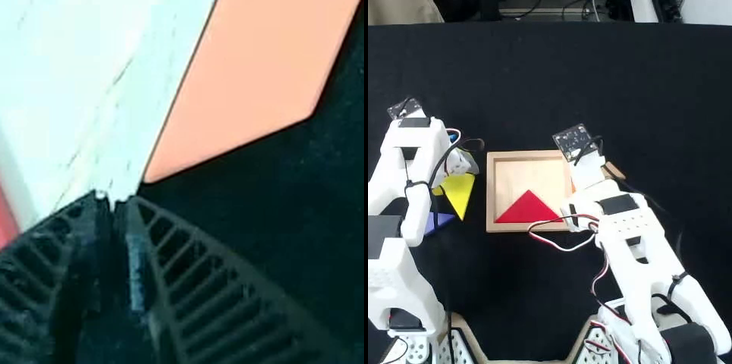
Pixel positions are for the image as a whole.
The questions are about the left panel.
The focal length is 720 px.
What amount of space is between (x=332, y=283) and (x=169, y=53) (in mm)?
58

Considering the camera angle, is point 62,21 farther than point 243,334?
Yes

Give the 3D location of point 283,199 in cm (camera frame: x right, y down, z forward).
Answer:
(2.0, 0.3, 14.6)

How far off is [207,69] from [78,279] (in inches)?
1.83

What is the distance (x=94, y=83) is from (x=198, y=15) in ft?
0.077

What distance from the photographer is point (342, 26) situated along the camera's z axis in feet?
0.438

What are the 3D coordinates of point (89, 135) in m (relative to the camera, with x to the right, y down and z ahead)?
(-0.018, -0.009, 0.137)

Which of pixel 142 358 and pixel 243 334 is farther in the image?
pixel 142 358

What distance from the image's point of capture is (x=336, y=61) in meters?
0.142

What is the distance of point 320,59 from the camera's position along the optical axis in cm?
13.4

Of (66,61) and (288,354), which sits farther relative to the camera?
(66,61)

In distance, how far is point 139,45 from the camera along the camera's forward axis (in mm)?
135

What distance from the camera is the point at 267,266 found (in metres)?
0.148

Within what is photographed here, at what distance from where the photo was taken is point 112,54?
136 millimetres

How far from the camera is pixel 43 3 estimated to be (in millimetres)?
134

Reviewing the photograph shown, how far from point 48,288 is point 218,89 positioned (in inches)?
2.02

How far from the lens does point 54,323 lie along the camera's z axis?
10.1cm

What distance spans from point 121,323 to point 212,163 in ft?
0.125

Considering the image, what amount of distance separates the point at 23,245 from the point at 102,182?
0.029m

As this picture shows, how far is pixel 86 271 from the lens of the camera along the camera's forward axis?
0.118m

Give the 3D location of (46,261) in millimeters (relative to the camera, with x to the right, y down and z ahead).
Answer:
(-20, 12, 110)
